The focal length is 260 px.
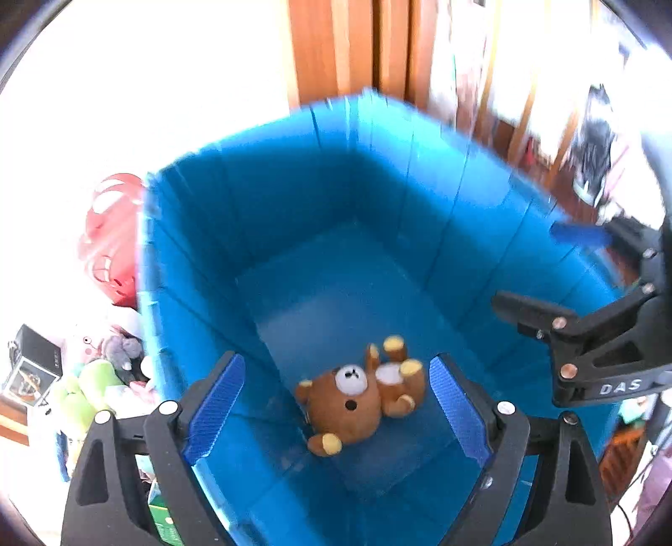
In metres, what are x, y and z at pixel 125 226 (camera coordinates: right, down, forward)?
(-0.411, -0.111, 0.376)

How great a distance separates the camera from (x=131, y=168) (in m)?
0.413

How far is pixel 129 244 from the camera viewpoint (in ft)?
1.282

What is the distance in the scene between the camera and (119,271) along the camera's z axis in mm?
400

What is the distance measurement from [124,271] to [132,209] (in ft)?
0.434

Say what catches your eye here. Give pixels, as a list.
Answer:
- bin [294,202]
- red bag [111,240]
- dark box [36,366]

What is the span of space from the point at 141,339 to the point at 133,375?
85mm

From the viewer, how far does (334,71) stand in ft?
1.603

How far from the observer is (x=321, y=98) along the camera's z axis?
0.535 meters

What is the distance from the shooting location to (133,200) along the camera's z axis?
0.384 m

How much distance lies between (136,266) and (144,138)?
0.954ft

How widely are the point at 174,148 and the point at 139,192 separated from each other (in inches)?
6.40

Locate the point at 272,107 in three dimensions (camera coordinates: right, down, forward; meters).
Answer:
(-0.164, -0.462, 0.552)

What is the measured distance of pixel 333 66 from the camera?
1.560 feet

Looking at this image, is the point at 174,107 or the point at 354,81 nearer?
the point at 174,107

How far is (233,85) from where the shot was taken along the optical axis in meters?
0.445

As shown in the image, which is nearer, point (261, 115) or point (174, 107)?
point (174, 107)
